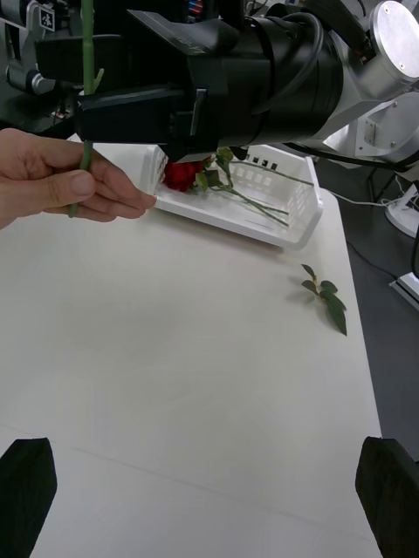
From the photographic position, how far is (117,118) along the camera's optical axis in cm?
18.2

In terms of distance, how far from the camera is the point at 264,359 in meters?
0.530

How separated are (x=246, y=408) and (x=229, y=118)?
14.68 inches

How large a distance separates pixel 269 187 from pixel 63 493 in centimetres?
78.2

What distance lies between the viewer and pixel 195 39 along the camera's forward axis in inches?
8.48

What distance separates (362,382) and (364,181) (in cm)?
316.7

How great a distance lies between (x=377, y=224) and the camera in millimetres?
2716

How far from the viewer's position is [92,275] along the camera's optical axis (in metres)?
0.548

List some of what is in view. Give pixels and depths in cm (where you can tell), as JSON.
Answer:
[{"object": "red flower", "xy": [182, 173], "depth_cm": 74.2}, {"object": "stem", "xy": [85, 62]}]

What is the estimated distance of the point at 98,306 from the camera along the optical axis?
20.06 inches

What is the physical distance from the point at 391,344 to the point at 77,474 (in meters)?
1.836

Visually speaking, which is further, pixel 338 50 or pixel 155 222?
pixel 155 222

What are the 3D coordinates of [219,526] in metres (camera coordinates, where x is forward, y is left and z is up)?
(0.361, -0.013, -0.264)

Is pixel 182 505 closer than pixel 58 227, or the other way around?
pixel 182 505

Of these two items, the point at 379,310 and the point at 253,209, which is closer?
the point at 253,209

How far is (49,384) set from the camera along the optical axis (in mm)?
413

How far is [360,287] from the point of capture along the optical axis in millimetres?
2081

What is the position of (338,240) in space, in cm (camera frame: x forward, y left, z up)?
(84.4, -32.3, 9.6)
